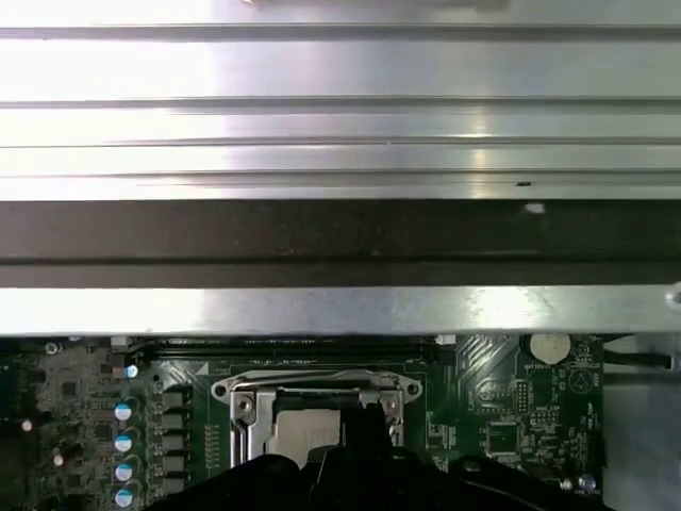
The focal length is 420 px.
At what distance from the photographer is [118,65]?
0.229 m

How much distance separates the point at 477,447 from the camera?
208mm

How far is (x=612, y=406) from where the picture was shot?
0.734 ft

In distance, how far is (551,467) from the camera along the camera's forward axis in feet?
0.685

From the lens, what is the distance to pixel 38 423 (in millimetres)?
200

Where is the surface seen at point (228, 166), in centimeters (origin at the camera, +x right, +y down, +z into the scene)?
(-6.2, -5.3, 23.7)

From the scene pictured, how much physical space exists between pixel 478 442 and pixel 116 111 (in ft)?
0.852

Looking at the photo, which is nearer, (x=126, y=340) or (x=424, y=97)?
(x=126, y=340)

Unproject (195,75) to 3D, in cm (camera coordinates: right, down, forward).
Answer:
(-7.8, -10.1, 23.0)

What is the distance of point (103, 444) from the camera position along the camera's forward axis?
205mm

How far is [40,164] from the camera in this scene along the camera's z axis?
0.234m

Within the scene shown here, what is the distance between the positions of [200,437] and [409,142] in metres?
0.190

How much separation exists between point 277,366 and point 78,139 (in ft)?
0.551

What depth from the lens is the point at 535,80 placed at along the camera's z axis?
235 mm

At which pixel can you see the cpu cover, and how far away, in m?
(318,385), 0.204 m

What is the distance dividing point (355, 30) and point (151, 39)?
111 mm

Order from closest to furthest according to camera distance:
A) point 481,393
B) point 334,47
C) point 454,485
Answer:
1. point 454,485
2. point 481,393
3. point 334,47

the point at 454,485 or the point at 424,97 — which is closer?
the point at 454,485
